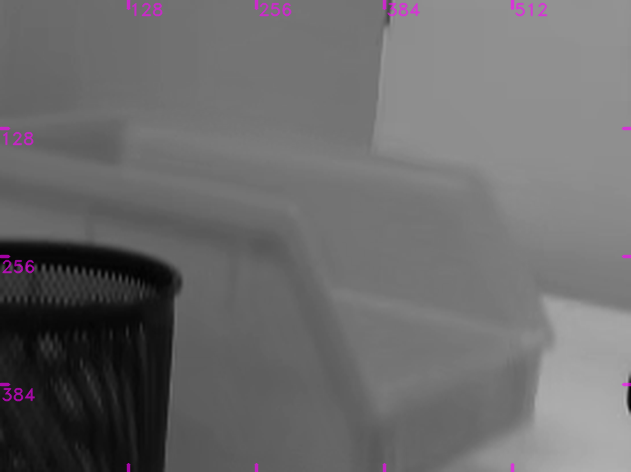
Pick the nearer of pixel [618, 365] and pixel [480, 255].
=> Going with pixel [480, 255].
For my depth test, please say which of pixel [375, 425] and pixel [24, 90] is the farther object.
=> Pixel [24, 90] is further.
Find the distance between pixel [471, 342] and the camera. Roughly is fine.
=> It's about 0.55 metres away.
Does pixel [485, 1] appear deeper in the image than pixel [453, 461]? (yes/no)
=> yes
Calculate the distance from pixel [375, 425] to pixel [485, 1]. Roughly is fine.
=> About 0.54 metres, straight-line.
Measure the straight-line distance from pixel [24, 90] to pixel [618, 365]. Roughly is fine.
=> I'd say 0.34 metres.
